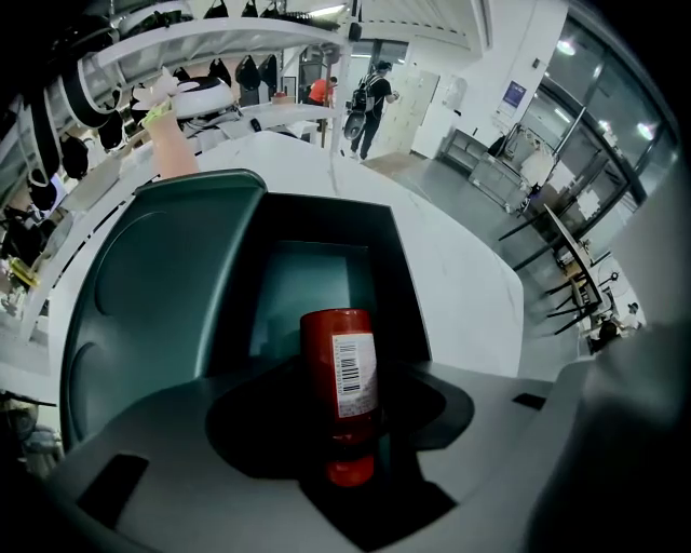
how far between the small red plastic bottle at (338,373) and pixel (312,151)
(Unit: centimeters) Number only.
37.2
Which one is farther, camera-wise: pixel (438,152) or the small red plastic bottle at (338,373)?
pixel (438,152)
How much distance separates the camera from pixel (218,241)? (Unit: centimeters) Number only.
8.0
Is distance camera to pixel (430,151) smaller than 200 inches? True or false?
true
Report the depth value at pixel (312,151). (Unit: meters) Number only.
0.283
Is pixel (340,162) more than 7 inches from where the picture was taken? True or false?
true
